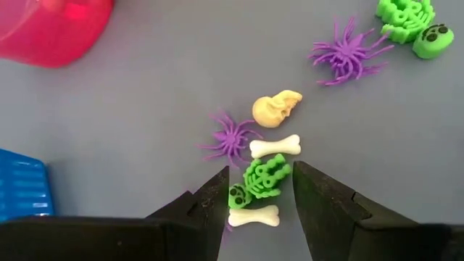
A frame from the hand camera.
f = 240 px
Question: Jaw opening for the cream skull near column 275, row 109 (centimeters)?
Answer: ~1.4 cm.

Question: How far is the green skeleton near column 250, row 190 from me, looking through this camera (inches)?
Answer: ~4.3 in.

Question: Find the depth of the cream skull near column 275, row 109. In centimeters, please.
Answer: ~11.2 cm.

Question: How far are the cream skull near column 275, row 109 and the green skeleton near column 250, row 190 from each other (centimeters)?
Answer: ~4.0 cm.

